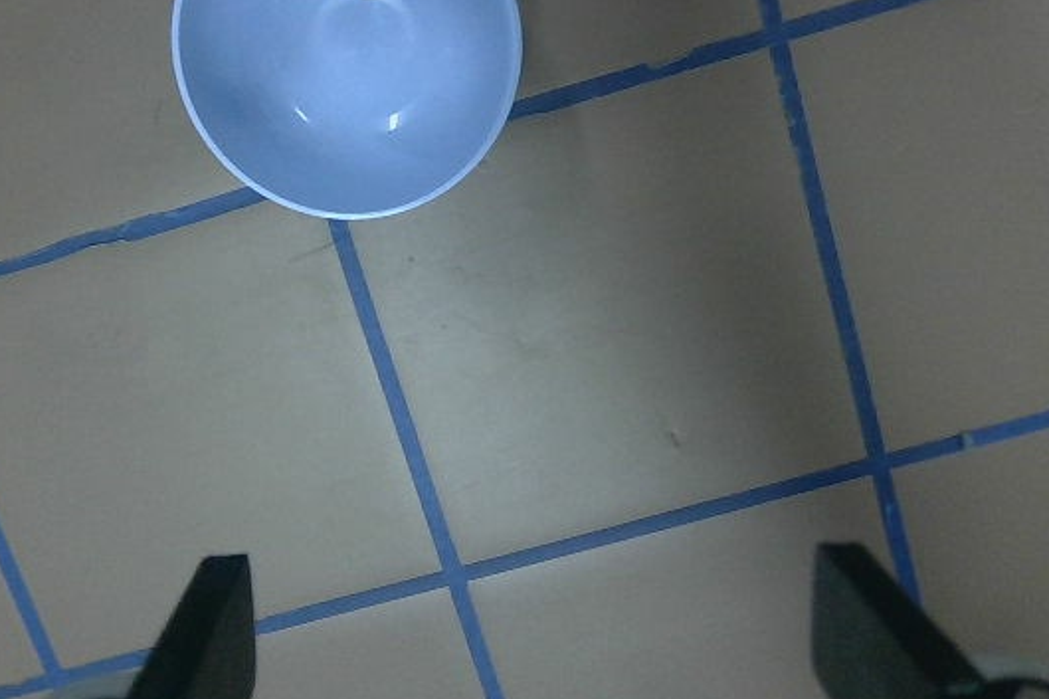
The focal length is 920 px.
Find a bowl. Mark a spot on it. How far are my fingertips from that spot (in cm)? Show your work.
Where the fingertips would meet: pixel (525, 570), depth ≈ 16.0 cm
Bowl: pixel (345, 14), depth ≈ 45.1 cm
Forward = object depth − fingertip depth = 45.1 − 16.0 = 29.1 cm
Right of the fingertips ≈ -6.6 cm
Down from the fingertips ≈ -16.9 cm
Straight-line distance = √(forward² + right² + down²) = √(29.1² + (-6.6)² + (-16.9)²) = 34.3 cm
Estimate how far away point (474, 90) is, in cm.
42.8
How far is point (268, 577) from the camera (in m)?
0.518
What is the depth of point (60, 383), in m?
0.498
